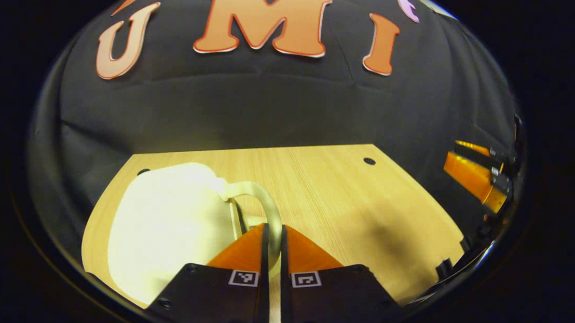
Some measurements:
how far apart pixel <293, 222> and the light wooden table @ <338, 194> -> 6.1 in
I want to know how far pixel <144, 125> is from the camera. -> 17.8 in
Roughly how far is pixel <144, 125> from pixel <209, 114> in the actual scene? -> 11.8 in
Estimate depth: pixel <209, 114>. -> 19.1 in
What is the distance between the camera and the light wooden table @ <338, 194>? -> 16.6 in
If you measured straight from pixel <218, 79> to pixel <144, 158> with a ruler, what would you get? -> 19.5 in
depth of pixel <147, 152> -> 21.1 in
